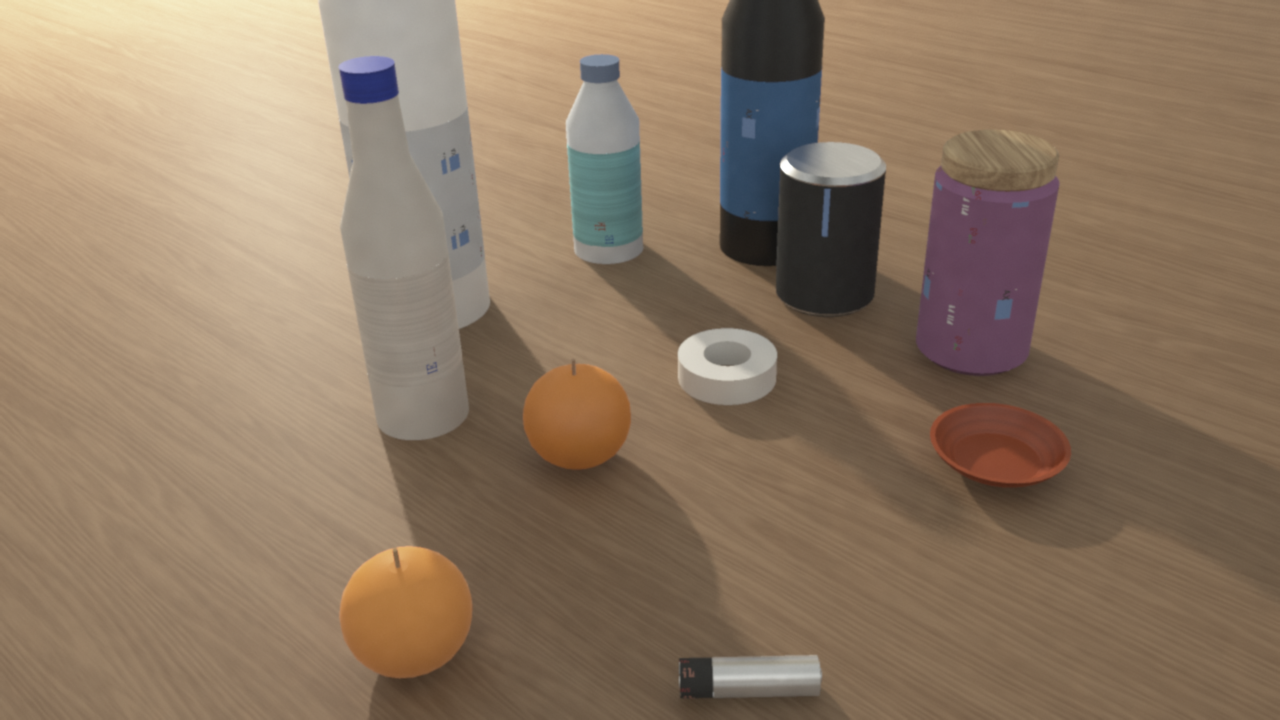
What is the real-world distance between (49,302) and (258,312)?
0.174 metres

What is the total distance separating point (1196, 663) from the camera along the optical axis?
53.4 cm

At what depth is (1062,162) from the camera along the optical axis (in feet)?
3.466

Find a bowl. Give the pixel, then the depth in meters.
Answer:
(1000,444), 0.679 meters

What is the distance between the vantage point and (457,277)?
80.5 centimetres

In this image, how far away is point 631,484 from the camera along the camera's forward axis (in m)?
0.663

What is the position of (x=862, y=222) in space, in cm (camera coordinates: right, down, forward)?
(15.5, -9.6, 78.3)

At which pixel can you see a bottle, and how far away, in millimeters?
(398,265), 643 millimeters

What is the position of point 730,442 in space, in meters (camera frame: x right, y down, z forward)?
(0.056, 0.051, 0.696)

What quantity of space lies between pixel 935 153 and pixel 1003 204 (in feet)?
1.395

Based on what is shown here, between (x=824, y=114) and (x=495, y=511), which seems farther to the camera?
(x=824, y=114)

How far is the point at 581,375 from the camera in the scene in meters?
0.655

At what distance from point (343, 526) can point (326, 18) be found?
12.71 inches

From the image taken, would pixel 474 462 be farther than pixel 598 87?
No

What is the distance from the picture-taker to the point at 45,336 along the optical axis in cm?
83.4

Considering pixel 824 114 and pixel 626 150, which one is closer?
pixel 626 150

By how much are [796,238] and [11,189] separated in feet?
2.536

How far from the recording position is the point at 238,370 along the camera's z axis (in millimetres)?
785

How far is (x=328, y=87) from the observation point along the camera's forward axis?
4.310ft
